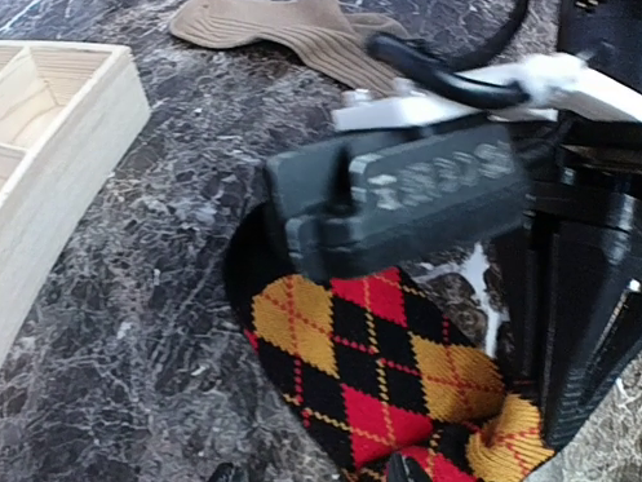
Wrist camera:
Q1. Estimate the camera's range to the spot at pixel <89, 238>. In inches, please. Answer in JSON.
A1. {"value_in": 8.1}

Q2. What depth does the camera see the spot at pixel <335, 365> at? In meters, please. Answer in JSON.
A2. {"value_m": 0.174}

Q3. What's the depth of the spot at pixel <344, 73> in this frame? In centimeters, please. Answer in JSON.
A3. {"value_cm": 26.7}

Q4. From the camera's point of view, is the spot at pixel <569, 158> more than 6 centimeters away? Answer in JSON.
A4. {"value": true}

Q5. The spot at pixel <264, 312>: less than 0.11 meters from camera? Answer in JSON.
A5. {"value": false}

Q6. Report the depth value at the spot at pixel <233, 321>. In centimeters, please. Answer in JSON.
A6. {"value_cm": 18.7}

